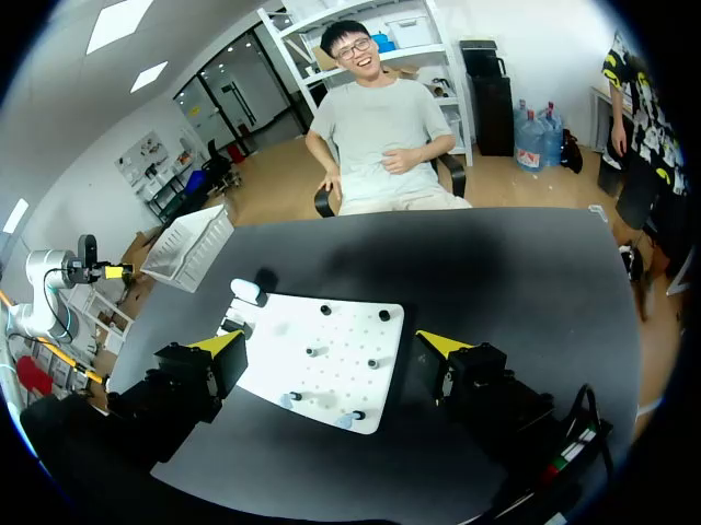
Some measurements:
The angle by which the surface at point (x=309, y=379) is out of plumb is 89°.
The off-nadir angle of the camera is 44°.
